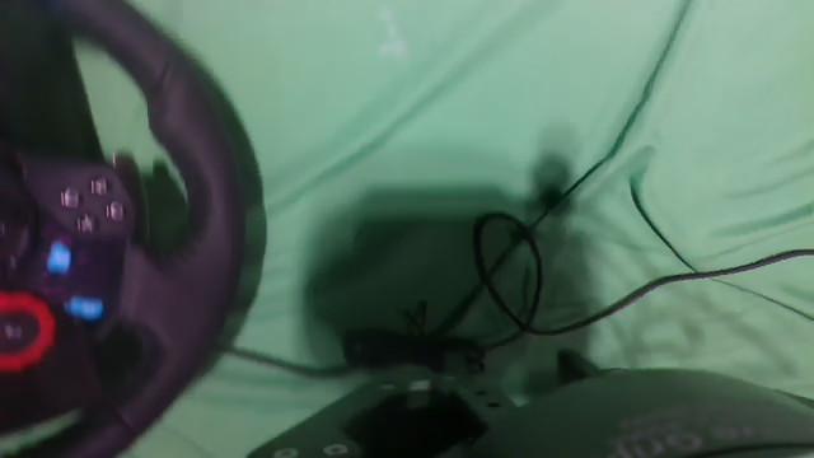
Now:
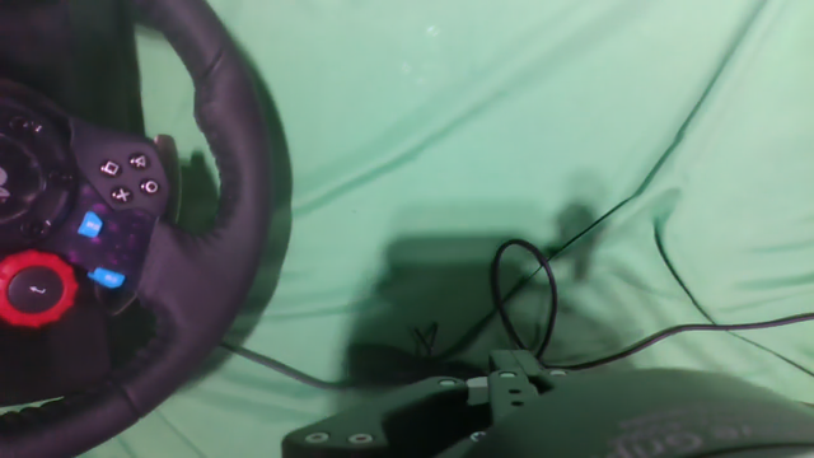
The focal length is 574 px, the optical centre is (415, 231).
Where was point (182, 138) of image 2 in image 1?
[141, 149]
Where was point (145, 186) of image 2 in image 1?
[109, 209]
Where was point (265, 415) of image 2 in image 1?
[266, 411]
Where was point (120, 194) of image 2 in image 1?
[84, 221]
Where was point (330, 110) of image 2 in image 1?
[291, 101]
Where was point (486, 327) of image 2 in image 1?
[475, 300]
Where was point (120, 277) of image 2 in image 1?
[98, 307]
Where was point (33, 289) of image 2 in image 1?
[9, 332]
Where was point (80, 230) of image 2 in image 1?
[49, 266]
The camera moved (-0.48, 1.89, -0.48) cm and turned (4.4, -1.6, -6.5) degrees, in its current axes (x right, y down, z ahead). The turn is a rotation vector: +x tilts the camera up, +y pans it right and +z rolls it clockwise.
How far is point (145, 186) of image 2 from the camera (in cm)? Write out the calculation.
In image 1: (109, 209)
Lens distortion: small
Corrected for the turn = (109, 209) rotated by (-4.4, 1.6, 6.5) degrees = (132, 220)
Disparity in y = 220 - 186 = 34 px
Pixels from centre = 220 - 231 = -11 px
Depth = (focal length × move down - pixels from centre × move ahead) / disparity = (574 × 1.89 - (-11) × (-0.48)) / 34 = (1084.86 - 5.28) / 34 = 1079.58 / 34 = 31.8 cm
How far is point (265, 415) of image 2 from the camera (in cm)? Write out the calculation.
In image 1: (266, 411)
Lens distortion: small
Corrected for the turn = (266, 411) rotated by (-4.4, 1.6, 6.5) degrees = (257, 441)
Disparity in y = 441 - 415 = 26 px
Pixels from centre = 441 - 231 = 210 px
Depth = (focal length × move down - pixels from centre × move ahead) / disparity = (574 × 1.89 - 210 × (-0.48)) / 26 = (1084.86 - (-100.8)) / 26 = 1185.66 / 26 = 45.6 cm
